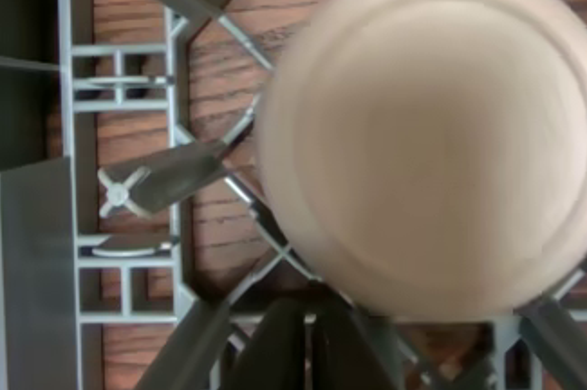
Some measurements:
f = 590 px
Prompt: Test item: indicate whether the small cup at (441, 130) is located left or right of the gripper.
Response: right

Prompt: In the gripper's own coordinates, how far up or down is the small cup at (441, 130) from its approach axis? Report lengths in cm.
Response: 3.4 up

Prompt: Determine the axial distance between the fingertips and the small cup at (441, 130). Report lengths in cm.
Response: 0.6

